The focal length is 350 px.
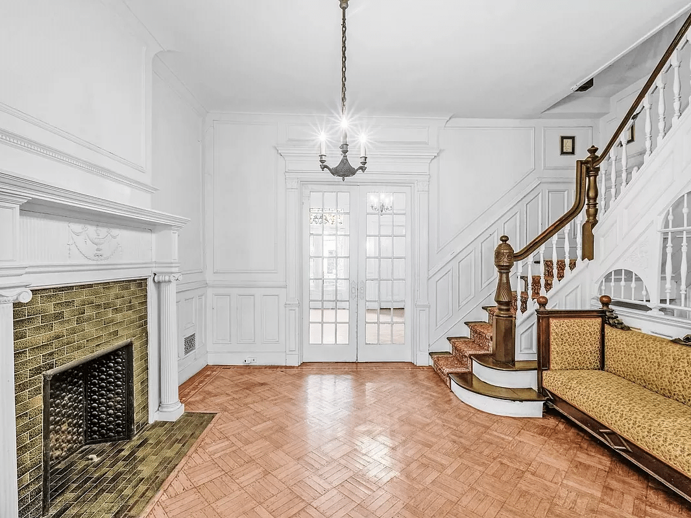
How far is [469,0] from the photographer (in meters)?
2.58

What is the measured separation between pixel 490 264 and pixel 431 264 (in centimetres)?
81

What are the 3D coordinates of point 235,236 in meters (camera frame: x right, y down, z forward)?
(-1.46, -0.30, 4.69)

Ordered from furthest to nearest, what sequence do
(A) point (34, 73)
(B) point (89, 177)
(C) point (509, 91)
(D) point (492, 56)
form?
(C) point (509, 91) → (D) point (492, 56) → (B) point (89, 177) → (A) point (34, 73)

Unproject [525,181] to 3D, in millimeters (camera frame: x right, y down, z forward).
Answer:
(2477, -1066, 4892)

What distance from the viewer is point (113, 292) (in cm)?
259

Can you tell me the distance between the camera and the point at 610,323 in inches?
124

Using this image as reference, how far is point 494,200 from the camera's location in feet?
16.0

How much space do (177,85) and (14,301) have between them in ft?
9.66

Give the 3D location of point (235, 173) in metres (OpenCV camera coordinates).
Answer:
(-1.45, -1.13, 4.66)

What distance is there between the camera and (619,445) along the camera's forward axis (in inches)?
94.4

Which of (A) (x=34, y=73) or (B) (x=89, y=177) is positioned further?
(B) (x=89, y=177)

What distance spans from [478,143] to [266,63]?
297 centimetres

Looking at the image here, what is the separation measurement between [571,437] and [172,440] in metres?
3.17

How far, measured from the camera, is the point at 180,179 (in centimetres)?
395

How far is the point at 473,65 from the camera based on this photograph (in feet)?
11.4

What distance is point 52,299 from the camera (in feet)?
6.70

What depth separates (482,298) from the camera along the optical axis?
4.83 meters

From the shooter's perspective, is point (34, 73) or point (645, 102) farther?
point (645, 102)

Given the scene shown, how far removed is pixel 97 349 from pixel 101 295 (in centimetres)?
37

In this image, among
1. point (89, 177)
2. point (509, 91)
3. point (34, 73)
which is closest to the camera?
point (34, 73)

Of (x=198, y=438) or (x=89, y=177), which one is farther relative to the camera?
(x=198, y=438)

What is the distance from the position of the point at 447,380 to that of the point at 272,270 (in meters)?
2.55
